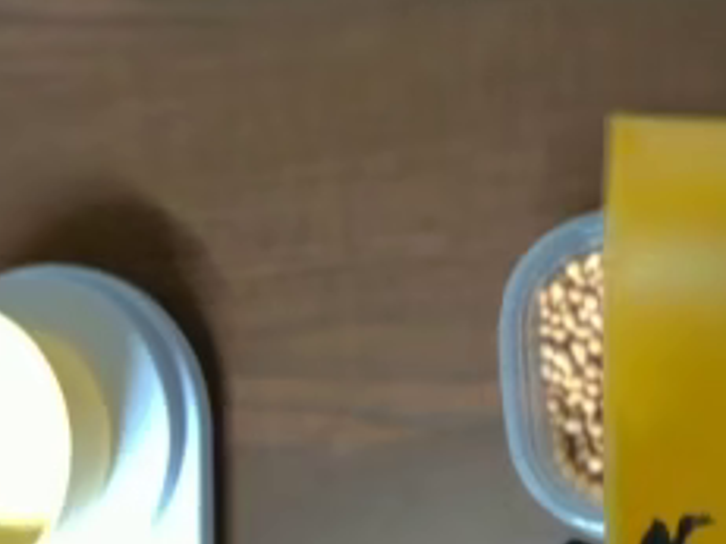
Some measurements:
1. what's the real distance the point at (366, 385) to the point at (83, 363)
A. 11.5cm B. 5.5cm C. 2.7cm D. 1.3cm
A
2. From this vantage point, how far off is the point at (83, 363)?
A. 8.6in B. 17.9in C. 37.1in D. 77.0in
B
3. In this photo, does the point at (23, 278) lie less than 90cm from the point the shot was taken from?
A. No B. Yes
B
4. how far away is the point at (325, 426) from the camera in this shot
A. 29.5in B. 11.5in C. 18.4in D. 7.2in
C
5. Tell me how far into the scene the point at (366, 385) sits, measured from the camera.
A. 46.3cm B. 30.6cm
A
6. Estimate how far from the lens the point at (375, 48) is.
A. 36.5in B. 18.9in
B
